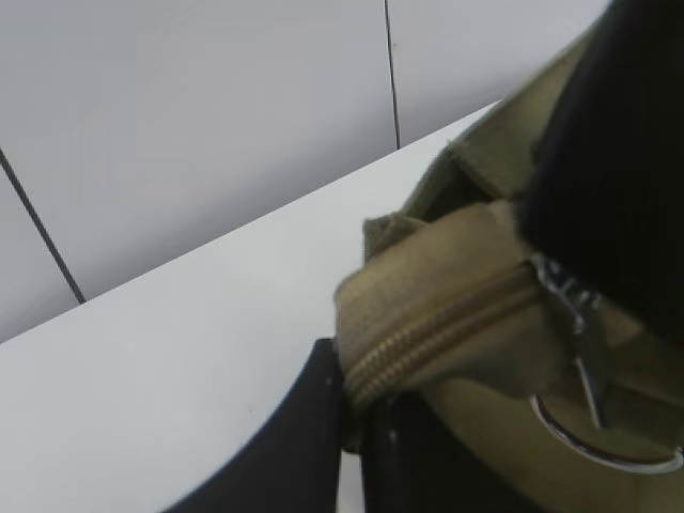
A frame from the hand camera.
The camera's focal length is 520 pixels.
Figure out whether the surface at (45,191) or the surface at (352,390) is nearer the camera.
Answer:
Checking the surface at (352,390) against the surface at (45,191), the one with less depth is the surface at (352,390).
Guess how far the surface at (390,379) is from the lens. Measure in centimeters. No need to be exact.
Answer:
The surface at (390,379) is at a depth of 9cm.
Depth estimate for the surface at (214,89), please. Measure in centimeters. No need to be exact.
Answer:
The scene depth at the surface at (214,89) is 42cm.
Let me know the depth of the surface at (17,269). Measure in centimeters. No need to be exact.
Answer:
The depth of the surface at (17,269) is 40cm.
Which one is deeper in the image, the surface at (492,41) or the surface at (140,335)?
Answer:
Between the surface at (140,335) and the surface at (492,41), the object deeper in the scene is the surface at (492,41).
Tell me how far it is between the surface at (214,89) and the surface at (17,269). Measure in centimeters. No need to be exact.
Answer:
The surface at (17,269) lies at a distance from the surface at (214,89) of about 20cm.
